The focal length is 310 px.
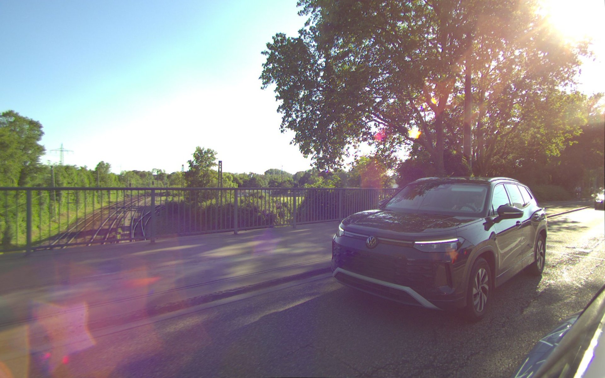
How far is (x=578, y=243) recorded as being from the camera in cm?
818

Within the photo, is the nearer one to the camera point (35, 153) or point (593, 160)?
point (593, 160)

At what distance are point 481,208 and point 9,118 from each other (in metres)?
66.4

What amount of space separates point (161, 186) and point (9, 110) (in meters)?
61.2

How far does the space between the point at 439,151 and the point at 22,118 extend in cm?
6285

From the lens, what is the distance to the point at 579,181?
4239cm

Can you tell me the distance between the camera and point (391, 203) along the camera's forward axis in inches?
204

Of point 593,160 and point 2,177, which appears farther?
point 2,177

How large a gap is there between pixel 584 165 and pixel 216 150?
5741cm

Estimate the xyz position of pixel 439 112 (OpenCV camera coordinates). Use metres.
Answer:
(8.20, -4.09, 18.21)

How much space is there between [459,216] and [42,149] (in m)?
71.9

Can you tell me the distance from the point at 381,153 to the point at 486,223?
73.2 feet

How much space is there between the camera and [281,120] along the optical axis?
17137 millimetres

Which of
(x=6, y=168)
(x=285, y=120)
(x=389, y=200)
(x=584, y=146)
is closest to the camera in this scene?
(x=389, y=200)

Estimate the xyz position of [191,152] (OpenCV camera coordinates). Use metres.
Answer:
(-21.08, -6.16, 61.64)

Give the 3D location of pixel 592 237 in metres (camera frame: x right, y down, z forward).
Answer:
(8.72, 1.47, 9.27)

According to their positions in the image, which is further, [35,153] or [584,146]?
[35,153]

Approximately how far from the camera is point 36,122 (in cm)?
5315

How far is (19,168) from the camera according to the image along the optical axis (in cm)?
5009

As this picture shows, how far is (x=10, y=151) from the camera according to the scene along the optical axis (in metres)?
44.1

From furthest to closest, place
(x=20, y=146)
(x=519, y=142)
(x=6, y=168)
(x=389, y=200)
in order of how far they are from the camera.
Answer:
(x=20, y=146) > (x=6, y=168) > (x=519, y=142) > (x=389, y=200)

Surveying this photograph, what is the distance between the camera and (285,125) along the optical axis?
16795 mm

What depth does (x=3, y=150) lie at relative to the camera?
43.1 meters
